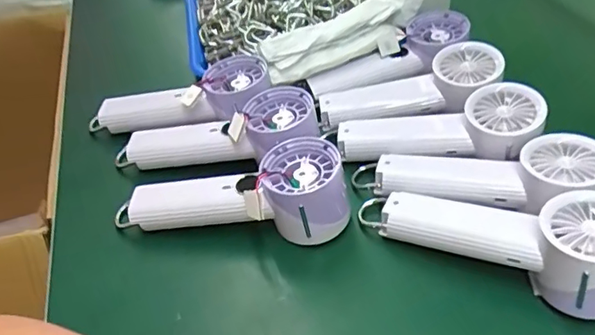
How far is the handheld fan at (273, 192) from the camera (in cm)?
40.8
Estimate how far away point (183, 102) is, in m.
0.48
